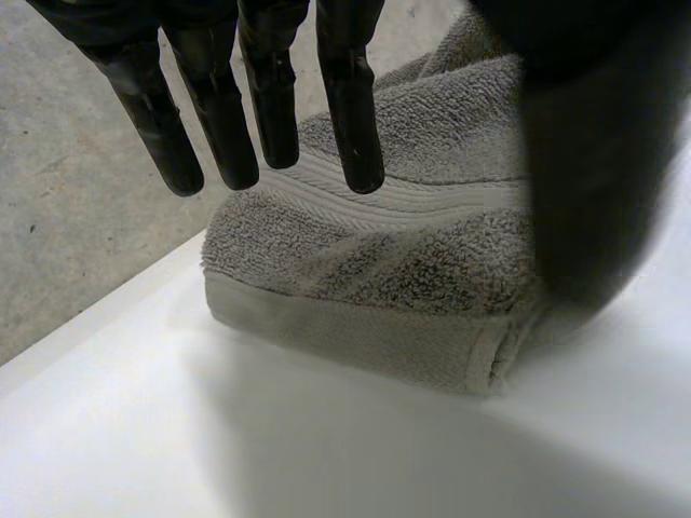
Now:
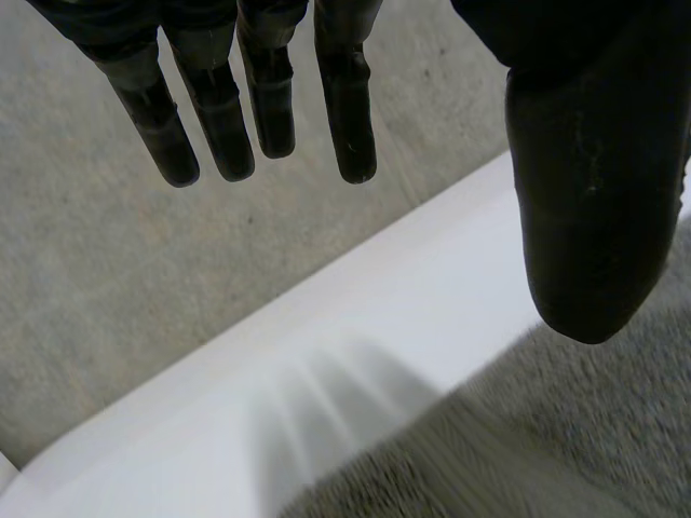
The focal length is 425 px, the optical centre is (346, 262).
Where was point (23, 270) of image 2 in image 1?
out of view
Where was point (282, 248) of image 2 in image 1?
[79, 258]
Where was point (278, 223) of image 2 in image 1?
[70, 230]
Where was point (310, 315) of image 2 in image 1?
[97, 334]
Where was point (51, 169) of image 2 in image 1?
out of view
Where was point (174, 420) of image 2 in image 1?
out of view
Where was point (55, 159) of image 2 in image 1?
out of view
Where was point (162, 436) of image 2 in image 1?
out of view
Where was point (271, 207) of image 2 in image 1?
[60, 211]
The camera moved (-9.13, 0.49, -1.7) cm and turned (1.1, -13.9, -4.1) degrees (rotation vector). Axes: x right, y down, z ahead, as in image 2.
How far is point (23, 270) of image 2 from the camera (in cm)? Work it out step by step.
In image 1: out of view, so can't triangulate
Depth by eye ≈ 44.9 cm
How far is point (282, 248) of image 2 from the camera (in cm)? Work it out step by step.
In image 1: (79, 258)
Lens distortion: small
Corrected for the turn = (79, 258) rotated by (-1.1, 13.9, 4.1) degrees = (206, 253)
Disparity in x = 206 - 282 = -76 px
Pixels from centre = 206 - 346 = -140 px
Depth = (focal length * move right - pixels from centre * move ahead) / disparity = (425 * (-9.13) - (-140) * (-1.7)) / (-76) = (-3880.25 - 238) / (-76) = -4118.25 / (-76) = 54.2 cm
